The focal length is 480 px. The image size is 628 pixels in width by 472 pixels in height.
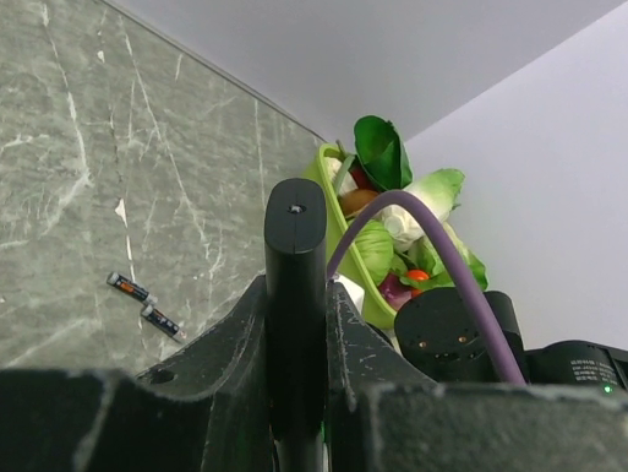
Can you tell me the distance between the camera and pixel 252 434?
0.284 ft

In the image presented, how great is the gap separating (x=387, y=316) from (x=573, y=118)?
534 millimetres

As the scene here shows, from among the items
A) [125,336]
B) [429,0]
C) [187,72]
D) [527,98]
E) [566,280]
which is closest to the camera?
[125,336]

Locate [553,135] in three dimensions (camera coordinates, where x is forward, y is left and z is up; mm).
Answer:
(843, -430, 180)

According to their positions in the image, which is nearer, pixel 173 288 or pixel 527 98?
pixel 173 288

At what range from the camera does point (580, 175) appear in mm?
802

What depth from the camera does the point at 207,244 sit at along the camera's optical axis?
499mm

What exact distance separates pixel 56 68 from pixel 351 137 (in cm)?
61.0

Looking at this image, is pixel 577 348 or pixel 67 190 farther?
pixel 67 190

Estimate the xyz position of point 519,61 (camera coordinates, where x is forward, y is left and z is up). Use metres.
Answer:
(0.890, -0.389, 0.329)

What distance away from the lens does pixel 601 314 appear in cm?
74.4

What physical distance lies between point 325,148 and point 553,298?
0.463 meters

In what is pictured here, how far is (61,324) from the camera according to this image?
332 millimetres

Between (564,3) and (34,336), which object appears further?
(564,3)

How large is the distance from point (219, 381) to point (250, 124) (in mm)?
667

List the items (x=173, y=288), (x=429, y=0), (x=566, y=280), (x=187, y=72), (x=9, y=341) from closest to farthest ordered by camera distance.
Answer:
(x=9, y=341)
(x=173, y=288)
(x=187, y=72)
(x=429, y=0)
(x=566, y=280)

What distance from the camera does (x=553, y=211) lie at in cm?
81.7

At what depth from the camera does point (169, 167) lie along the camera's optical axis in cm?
51.1

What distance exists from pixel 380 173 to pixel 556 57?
1.469 ft

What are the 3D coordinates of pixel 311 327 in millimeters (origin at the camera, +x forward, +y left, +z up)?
(109, 1, -21)

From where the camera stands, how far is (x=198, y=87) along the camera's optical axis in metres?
0.639

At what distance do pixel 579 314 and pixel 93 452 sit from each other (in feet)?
2.821

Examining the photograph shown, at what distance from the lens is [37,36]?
448mm
